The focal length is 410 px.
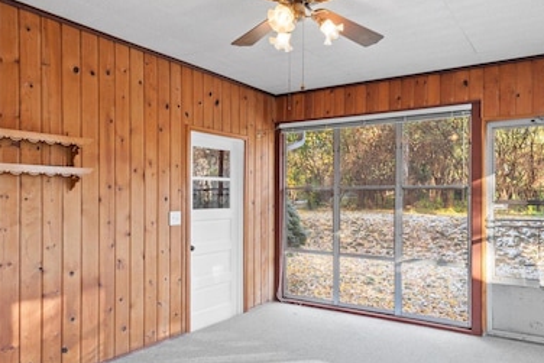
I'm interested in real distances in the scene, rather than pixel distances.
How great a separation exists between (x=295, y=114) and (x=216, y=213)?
1.51 metres

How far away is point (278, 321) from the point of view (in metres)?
4.19

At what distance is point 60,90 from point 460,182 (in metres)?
3.45

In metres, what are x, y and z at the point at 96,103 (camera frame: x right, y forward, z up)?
(-1.30, 3.27, 0.59)

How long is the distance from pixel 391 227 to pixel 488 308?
1.19m

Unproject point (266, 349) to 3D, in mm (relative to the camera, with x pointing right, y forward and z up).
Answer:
(-28, 3474, -1413)

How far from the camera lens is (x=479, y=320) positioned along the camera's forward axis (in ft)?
11.9

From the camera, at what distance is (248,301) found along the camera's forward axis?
4606 millimetres

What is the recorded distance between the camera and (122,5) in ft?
9.14

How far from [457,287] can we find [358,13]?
8.95 feet

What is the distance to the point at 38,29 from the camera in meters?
2.94

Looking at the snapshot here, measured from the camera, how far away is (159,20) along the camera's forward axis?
3.01 meters

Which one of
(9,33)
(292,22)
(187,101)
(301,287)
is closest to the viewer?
(292,22)

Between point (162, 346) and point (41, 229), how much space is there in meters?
1.42

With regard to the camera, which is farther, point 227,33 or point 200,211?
point 200,211

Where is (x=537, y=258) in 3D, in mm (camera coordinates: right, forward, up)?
(2354, 3434, -679)

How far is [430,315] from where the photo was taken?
13.1ft

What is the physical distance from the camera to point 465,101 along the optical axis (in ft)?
12.4

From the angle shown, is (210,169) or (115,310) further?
(210,169)

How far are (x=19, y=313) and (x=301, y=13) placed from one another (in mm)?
2545

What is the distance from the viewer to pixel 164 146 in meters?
3.76

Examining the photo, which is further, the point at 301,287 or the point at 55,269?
the point at 301,287

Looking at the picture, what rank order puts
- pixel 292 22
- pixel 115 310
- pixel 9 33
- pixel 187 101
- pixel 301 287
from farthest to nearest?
1. pixel 301 287
2. pixel 187 101
3. pixel 115 310
4. pixel 9 33
5. pixel 292 22
